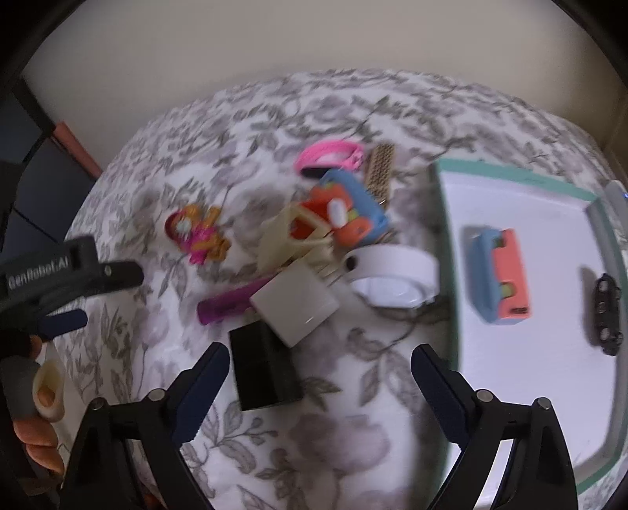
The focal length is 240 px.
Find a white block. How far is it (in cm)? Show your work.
Pixel: (294, 304)
Endpoints: (268, 325), (322, 280)
Size in the image = sqrt((322 - 268)**2 + (325 - 280)**2) = 70 px
True size ~ 4.3 cm
Depth = focal length * true size / size in the image = 240 * 4.3 / 70 = 14.7 cm
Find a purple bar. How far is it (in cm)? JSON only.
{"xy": [232, 304], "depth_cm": 17.6}
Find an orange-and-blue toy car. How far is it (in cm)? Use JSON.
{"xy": [501, 271], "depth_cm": 12.9}
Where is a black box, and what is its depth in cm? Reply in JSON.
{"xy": [263, 369], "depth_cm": 12.3}
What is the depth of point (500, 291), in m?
0.12
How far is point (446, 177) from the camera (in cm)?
17.8
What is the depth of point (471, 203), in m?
0.17
